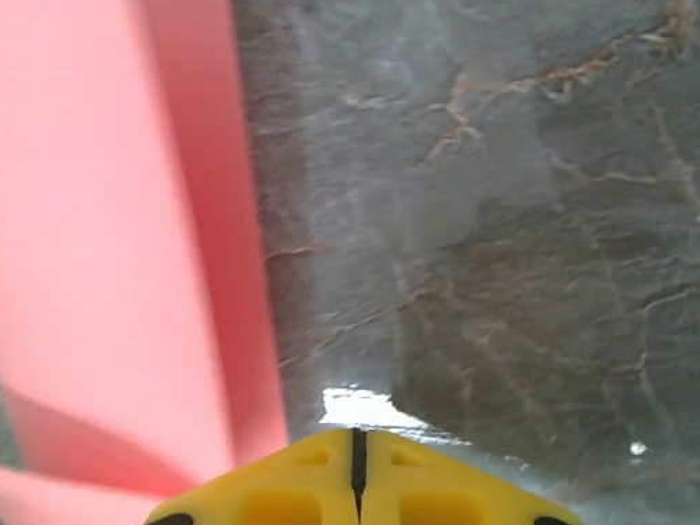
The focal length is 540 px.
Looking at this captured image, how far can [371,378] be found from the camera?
10.3 cm

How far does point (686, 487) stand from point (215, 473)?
9.7 centimetres

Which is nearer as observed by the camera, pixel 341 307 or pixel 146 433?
pixel 341 307

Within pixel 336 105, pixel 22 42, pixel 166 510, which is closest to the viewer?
pixel 166 510

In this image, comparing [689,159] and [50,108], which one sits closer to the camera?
[689,159]

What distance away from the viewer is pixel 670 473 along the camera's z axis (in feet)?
0.27

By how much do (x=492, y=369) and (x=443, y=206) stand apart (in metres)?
0.03

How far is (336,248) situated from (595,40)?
5.2cm

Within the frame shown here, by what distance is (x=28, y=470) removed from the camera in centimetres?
16.8

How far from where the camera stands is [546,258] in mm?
82

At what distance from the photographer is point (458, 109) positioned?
0.08 metres

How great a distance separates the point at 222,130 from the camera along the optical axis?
0.331ft

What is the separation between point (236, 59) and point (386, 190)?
36 mm

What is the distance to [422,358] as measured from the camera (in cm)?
9.6

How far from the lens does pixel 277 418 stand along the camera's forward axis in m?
0.12

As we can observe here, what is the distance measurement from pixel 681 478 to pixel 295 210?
77 mm

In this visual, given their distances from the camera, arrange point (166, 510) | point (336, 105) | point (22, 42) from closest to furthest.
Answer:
point (166, 510) → point (336, 105) → point (22, 42)

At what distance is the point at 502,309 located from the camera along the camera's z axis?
3.44 inches

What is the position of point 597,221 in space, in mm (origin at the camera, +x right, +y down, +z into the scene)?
(36, -6, 77)

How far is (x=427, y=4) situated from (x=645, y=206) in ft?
0.14

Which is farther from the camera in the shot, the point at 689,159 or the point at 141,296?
the point at 141,296

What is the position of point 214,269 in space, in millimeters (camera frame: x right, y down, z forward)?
(-28, 1, 112)

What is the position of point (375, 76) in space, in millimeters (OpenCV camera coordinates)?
(4, -30, 85)
